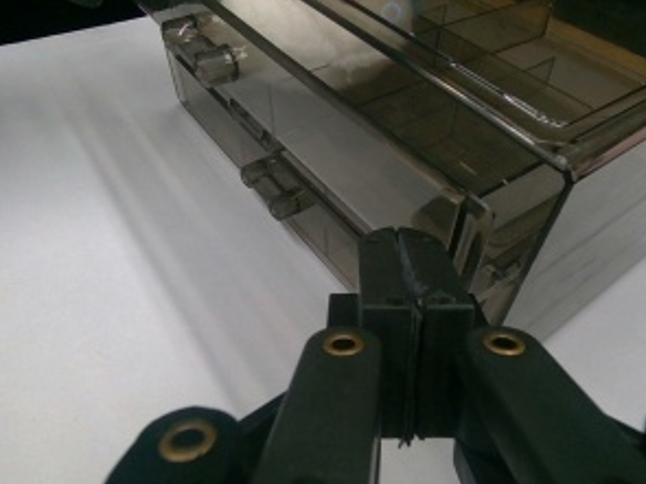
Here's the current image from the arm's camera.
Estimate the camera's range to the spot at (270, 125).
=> Depth: 7.3 inches.
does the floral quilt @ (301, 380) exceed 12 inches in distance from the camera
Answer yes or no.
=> I can't find the floral quilt in this picture.
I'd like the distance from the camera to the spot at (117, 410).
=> Estimated at 6.5 inches.
